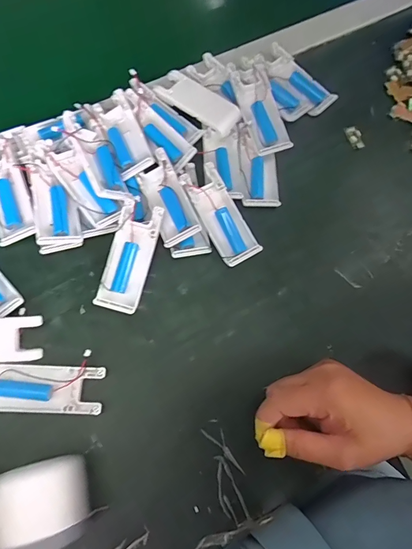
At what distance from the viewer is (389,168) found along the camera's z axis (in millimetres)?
440

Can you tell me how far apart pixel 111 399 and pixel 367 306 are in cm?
26.6

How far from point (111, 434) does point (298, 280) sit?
23.0cm

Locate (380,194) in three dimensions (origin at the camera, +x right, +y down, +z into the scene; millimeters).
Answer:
(209, -96, 436)

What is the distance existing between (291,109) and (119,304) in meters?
0.299

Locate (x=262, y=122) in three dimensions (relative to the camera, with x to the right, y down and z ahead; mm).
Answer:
(62, -167, 402)

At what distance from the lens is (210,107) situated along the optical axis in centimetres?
40.6

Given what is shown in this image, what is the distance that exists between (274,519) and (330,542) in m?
0.054

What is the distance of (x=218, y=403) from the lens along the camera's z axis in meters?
0.331

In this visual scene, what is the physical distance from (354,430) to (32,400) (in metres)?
0.261

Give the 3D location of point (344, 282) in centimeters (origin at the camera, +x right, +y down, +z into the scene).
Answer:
(14.3, 0.8, 37.7)

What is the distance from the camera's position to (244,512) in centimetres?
30.4

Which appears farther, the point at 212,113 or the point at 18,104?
the point at 18,104

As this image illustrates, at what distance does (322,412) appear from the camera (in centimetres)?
27.4

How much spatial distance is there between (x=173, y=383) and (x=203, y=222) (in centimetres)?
15.9

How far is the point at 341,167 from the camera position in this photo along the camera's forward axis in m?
0.438

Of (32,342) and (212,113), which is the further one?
(212,113)

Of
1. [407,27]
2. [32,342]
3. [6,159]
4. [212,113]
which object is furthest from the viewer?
[407,27]

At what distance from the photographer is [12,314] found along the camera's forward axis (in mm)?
335

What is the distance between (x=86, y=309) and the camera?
349 mm

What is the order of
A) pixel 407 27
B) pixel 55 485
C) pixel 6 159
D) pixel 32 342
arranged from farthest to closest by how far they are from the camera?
1. pixel 407 27
2. pixel 6 159
3. pixel 32 342
4. pixel 55 485

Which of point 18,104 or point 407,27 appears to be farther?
point 18,104

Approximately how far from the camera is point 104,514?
29.5 cm
